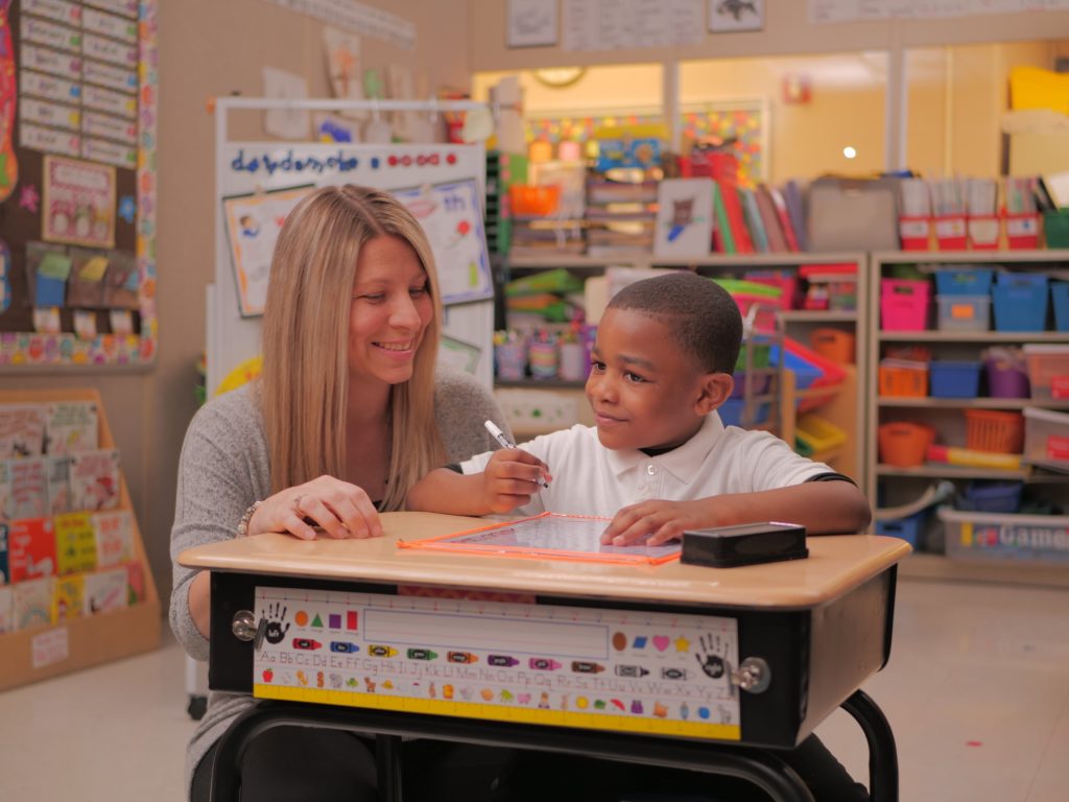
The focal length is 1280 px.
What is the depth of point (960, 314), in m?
5.42
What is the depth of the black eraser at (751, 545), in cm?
108.9
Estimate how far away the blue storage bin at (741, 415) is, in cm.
399.6
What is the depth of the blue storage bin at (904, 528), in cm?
547.3
